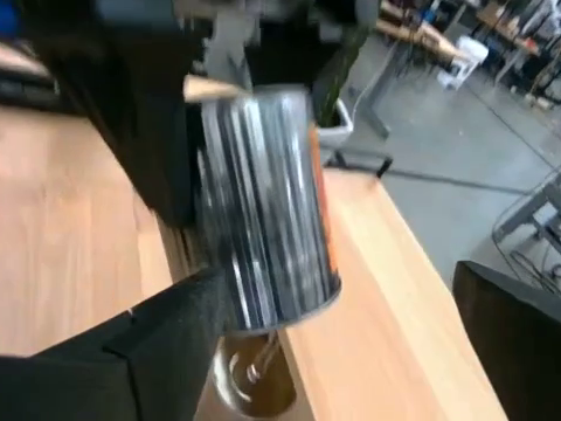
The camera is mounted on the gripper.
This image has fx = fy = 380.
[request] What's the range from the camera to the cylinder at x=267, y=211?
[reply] 0.14 m.
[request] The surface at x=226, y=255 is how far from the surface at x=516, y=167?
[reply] About 4.36 m apart.
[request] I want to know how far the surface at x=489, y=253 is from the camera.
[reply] Approximately 2.43 m.
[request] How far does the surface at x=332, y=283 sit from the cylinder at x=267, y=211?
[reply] That's roughly 0.04 m.
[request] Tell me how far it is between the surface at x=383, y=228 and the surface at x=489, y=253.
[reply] Estimated: 2.41 m.
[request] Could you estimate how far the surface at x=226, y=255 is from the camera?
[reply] The surface at x=226, y=255 sits about 0.14 m away.
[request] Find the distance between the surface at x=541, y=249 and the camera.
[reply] The surface at x=541, y=249 sits about 2.70 m away.
